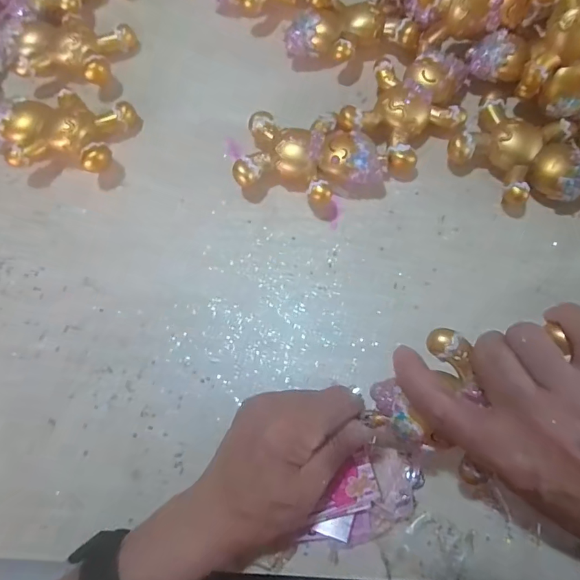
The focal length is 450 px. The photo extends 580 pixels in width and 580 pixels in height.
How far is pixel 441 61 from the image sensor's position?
354mm

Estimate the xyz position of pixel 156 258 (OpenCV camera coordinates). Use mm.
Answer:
(-102, -26, 366)

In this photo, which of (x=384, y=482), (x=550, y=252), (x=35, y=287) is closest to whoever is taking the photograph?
(x=384, y=482)

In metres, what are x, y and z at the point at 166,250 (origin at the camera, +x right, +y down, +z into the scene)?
(-0.096, -0.033, 0.368)

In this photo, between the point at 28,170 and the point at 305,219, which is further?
the point at 28,170

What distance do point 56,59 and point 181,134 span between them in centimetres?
13.3

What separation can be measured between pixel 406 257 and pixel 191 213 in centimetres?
17.9

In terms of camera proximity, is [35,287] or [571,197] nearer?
[571,197]

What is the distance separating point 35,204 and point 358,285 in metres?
0.279

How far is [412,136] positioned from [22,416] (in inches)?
14.05

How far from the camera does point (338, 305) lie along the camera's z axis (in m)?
0.334

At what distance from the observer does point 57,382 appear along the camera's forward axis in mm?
343

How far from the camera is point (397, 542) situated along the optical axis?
0.929ft

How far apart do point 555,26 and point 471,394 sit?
0.920 feet

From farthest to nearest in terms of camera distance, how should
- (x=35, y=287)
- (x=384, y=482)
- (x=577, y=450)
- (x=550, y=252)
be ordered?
1. (x=35, y=287)
2. (x=550, y=252)
3. (x=384, y=482)
4. (x=577, y=450)

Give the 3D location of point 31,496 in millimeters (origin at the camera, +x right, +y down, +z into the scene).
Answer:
(-167, 135, 321)

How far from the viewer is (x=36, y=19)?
0.431 metres

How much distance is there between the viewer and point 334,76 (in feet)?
1.319

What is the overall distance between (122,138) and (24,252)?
0.121 meters

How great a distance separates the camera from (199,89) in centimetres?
40.7

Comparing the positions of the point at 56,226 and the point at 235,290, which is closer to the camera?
the point at 235,290

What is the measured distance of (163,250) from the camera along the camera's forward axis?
0.368 metres

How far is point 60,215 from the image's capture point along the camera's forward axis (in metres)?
0.387
